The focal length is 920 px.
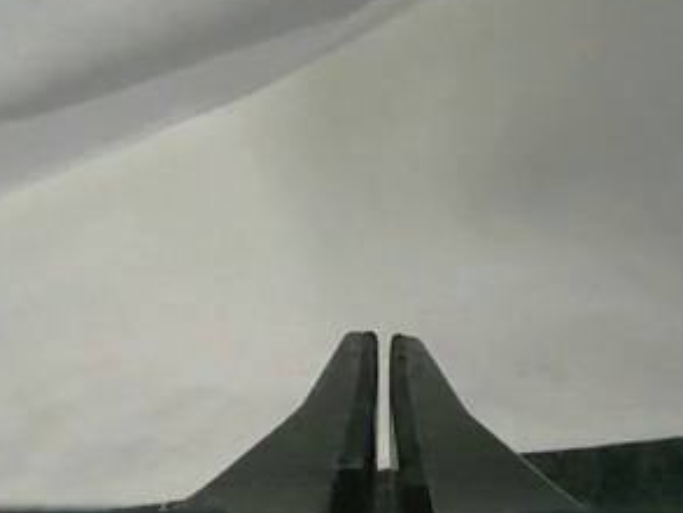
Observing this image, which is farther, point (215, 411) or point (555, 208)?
point (215, 411)

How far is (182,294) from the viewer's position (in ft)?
0.664

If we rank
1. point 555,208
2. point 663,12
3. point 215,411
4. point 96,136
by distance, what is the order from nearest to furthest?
point 663,12 → point 555,208 → point 96,136 → point 215,411

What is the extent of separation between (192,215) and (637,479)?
111 mm

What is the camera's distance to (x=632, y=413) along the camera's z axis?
188 mm

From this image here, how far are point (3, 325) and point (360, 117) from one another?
108 millimetres

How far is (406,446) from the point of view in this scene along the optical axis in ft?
0.322

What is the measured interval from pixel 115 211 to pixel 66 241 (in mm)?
16

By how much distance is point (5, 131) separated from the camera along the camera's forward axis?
19.7cm

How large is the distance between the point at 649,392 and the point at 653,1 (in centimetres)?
8.0

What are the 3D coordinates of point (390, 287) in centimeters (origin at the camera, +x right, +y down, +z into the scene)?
(1.0, 0.6, 18.5)

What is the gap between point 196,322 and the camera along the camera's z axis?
8.07 inches

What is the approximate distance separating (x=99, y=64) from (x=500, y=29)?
0.080 m

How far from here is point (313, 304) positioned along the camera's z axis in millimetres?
193

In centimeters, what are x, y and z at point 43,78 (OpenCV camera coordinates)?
(-6.0, -3.6, 18.8)

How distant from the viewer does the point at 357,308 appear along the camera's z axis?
19.0 cm

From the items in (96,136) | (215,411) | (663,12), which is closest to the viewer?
(663,12)

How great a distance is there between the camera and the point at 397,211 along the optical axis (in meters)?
0.177

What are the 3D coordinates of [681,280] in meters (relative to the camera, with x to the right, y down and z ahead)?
(0.065, 0.005, 0.170)

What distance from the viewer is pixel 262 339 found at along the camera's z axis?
20.2 cm

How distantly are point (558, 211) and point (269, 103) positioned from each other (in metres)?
0.059

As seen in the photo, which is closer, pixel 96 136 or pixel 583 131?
pixel 583 131

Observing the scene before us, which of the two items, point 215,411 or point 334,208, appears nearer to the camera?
point 334,208
